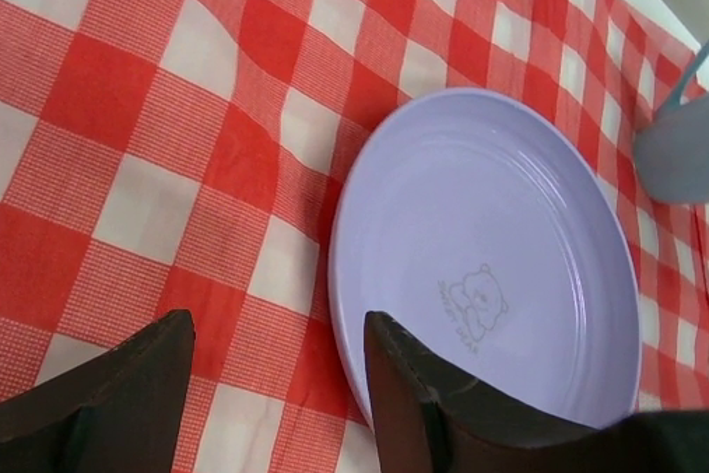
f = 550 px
Can you tell me whether the mug at (695, 136) or the plate at (487, 256) is closer to the gripper's fingertips?
1) the plate
2) the mug
-> 1) the plate
To head to the cloth at (106, 129), should the plate at (487, 256) move down or up in the image?
1) up
2) down
-> 1) up
gripper goes 4.2 cm forward, fingertips past the cloth at (106, 129)?
1) No
2) Yes
-> 1) No
Would a person carrying the cloth at (106, 129) over to the mug at (695, 136) have to move it toward the right or the left side of the photo?
1) right
2) left
-> 1) right
